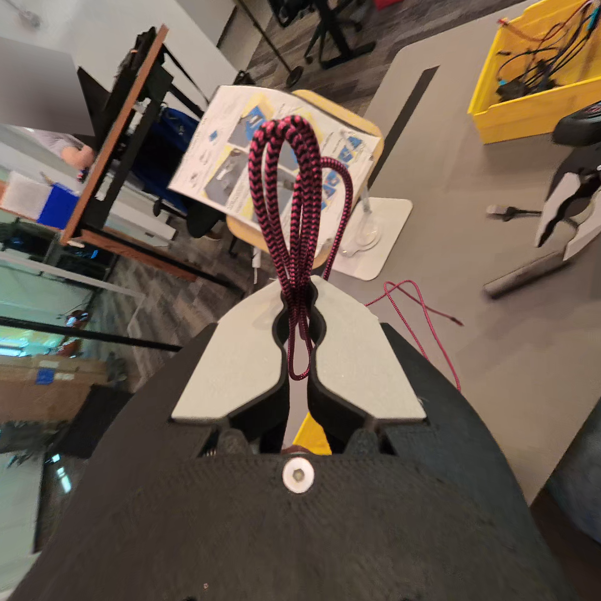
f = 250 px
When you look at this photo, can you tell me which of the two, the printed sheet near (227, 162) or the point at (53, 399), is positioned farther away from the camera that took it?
the point at (53, 399)
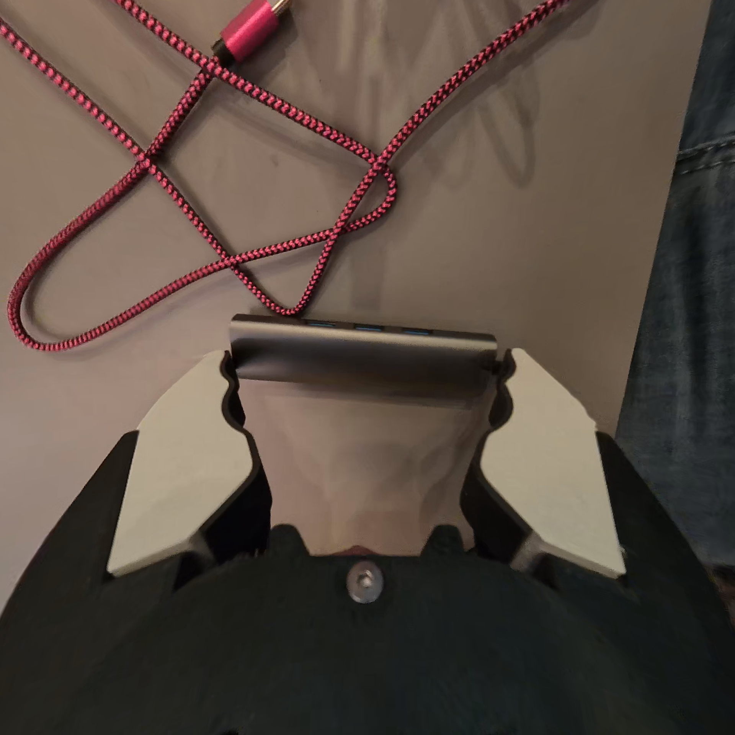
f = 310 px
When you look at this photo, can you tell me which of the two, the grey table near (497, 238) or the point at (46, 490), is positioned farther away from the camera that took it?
the point at (46, 490)
